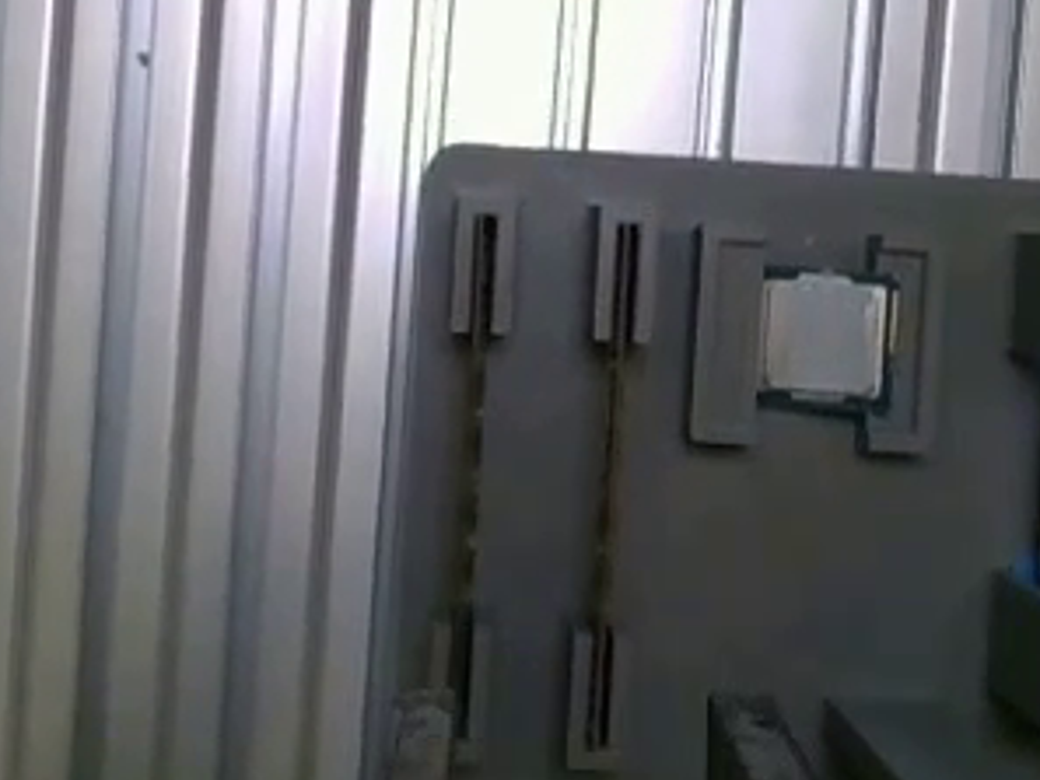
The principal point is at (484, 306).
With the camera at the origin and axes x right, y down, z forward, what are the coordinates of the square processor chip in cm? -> (8.9, 0.9, 36.2)
